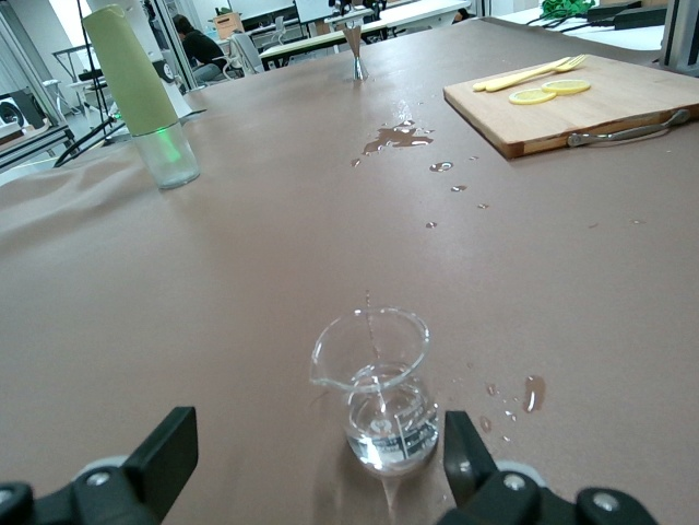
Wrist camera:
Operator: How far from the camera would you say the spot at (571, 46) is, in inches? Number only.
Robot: 33.0
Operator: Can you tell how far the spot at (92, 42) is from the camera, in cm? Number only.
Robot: 53.4
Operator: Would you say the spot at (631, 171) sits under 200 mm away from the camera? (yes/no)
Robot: no
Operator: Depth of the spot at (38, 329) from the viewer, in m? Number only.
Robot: 0.363
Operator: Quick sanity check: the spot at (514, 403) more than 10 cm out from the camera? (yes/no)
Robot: yes
